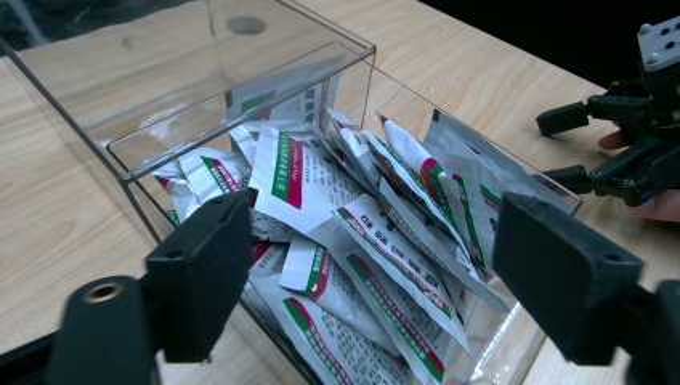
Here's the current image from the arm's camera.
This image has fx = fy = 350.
Q: Tell me how far it is between the sachets located at (361, 217) and the spot at (273, 174). I need it in cm. Leave out the unit.
A: 4.2
Q: Who's farther from the camera here, the spot at (340, 133) or the spot at (663, 55)?
A: spot at (663, 55)
